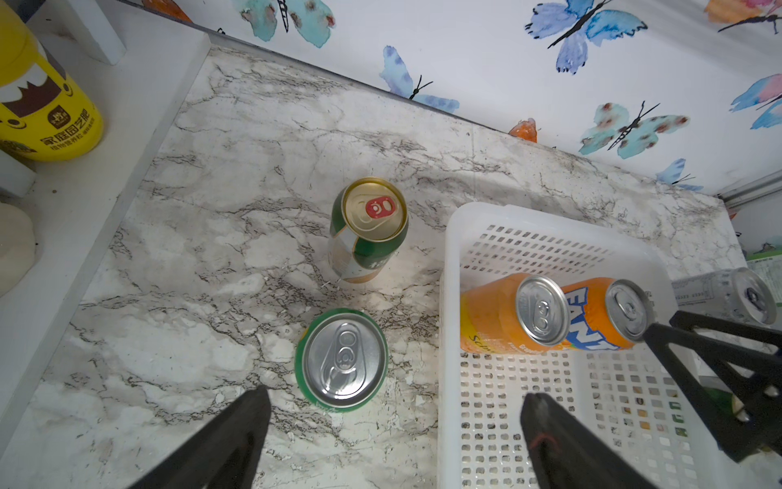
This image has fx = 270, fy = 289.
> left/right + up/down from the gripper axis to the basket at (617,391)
247 mm to the right; 180 mm down
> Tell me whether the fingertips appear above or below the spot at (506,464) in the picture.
above
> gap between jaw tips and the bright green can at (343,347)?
approx. 91 mm
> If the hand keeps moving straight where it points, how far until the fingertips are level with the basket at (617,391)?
approx. 142 mm
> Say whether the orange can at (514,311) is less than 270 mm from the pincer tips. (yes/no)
yes
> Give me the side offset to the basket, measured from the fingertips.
247 mm to the right
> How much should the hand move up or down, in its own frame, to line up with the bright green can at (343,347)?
47 mm down
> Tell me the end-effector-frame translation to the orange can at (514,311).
93 mm to the right; 49 mm down; 108 mm forward
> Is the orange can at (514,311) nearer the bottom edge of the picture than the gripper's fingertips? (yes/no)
no
